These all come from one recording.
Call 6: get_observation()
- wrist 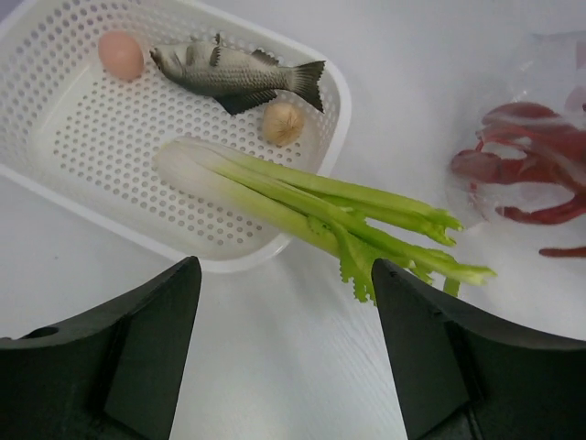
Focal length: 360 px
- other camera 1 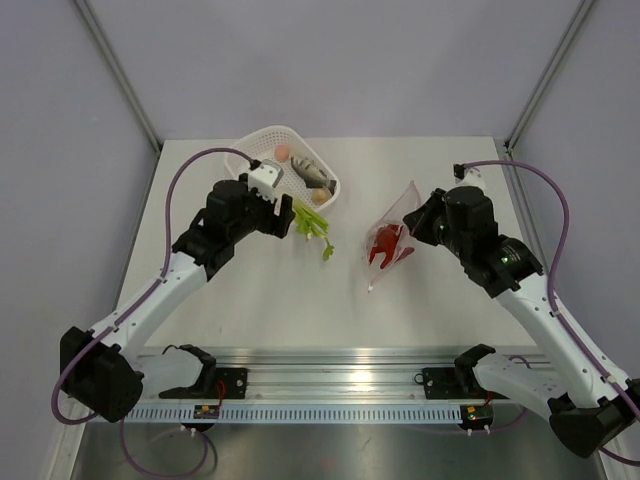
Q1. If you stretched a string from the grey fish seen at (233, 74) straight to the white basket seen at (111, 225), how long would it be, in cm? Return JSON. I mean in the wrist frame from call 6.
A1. {"answer_cm": 19.7}

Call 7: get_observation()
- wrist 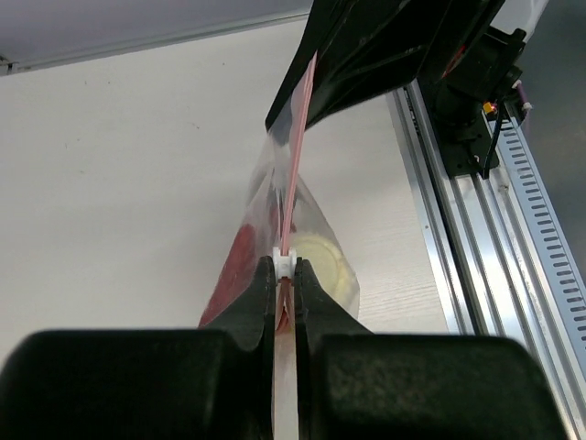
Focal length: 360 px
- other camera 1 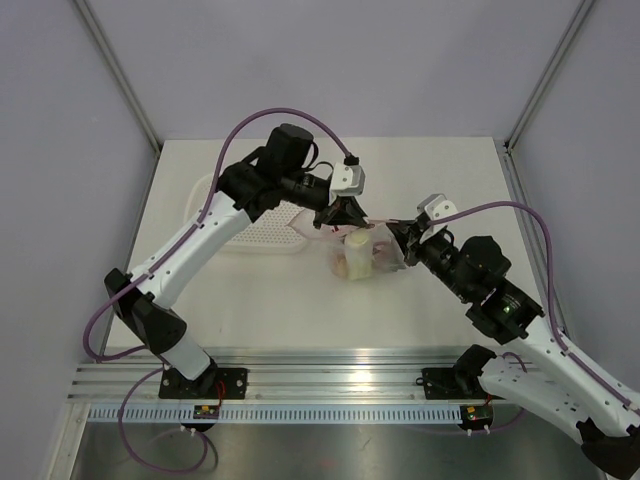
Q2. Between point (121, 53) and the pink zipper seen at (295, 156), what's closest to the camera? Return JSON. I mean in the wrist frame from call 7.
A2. {"answer": "pink zipper seen at (295, 156)"}

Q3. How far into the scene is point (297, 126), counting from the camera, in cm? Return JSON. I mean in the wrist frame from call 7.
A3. {"answer_cm": 14.6}

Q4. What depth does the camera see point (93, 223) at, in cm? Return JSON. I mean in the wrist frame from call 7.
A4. {"answer_cm": 51.8}

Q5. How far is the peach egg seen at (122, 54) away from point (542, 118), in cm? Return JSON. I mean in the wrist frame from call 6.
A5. {"answer_cm": 44.1}

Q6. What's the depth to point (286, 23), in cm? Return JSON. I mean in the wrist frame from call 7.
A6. {"answer_cm": 61.1}

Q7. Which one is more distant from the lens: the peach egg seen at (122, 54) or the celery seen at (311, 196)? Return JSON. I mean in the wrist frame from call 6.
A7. {"answer": "peach egg"}

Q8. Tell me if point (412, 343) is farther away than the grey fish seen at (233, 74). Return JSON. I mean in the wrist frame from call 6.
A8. {"answer": false}

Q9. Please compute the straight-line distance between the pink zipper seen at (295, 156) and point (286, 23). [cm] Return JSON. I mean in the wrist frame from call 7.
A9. {"answer_cm": 56.5}

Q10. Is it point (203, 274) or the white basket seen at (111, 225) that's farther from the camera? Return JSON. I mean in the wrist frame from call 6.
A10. {"answer": "point (203, 274)"}

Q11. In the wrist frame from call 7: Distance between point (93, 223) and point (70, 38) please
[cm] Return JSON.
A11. {"answer_cm": 40.0}

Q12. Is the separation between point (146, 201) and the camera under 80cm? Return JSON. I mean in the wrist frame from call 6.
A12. {"answer": true}

